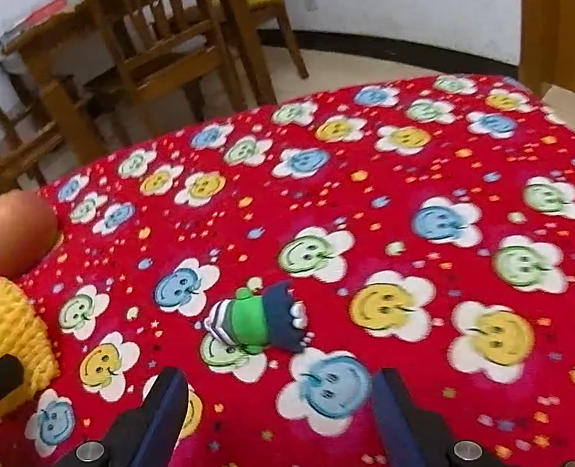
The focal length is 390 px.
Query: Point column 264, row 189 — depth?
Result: 24.9 centimetres
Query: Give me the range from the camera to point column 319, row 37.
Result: 195.0 centimetres
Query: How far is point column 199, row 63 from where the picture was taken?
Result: 112.3 centimetres
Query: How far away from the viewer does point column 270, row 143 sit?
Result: 29.1 centimetres
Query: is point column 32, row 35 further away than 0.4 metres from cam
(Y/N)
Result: Y
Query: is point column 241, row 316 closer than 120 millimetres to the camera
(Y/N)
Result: N
